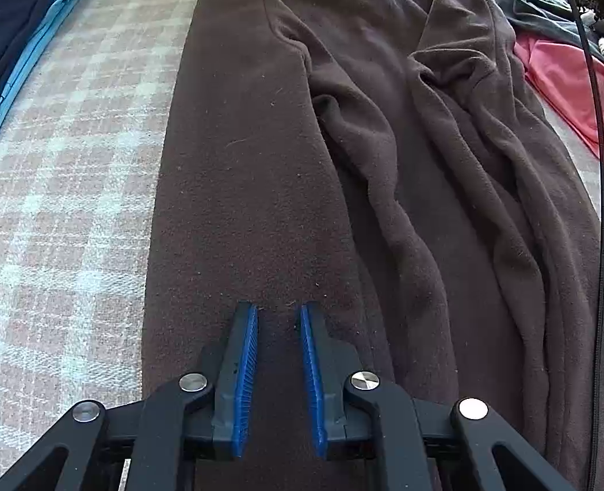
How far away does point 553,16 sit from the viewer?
205 mm

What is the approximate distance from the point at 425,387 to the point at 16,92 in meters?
0.298

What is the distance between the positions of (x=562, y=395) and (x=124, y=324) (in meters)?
0.184

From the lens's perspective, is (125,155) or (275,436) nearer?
(275,436)

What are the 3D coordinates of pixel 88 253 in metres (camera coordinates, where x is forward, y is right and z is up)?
(0.139, -0.095, -0.005)

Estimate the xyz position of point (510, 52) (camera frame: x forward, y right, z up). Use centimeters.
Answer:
(18.4, 14.4, 12.6)

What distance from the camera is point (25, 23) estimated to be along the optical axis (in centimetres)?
17.1

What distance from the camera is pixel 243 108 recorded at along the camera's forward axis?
0.494 ft

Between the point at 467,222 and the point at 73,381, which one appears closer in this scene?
the point at 73,381

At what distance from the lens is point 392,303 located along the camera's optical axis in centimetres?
13.2

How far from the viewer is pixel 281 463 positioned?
10.1 cm

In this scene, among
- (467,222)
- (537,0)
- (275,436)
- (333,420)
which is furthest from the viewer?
(537,0)

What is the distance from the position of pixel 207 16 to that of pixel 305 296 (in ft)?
0.592

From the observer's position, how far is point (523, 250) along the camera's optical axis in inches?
5.27

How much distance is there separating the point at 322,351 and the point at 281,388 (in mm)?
29

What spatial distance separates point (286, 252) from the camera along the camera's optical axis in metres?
0.126

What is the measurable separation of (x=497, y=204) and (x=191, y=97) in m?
0.153

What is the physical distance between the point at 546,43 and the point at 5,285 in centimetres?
39.4

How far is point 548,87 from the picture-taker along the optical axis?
20.6cm

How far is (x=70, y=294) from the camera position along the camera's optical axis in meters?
0.131

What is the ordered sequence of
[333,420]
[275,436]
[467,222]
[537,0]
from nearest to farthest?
[333,420]
[275,436]
[467,222]
[537,0]

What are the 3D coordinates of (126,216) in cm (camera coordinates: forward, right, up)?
(14.9, -8.0, 1.3)
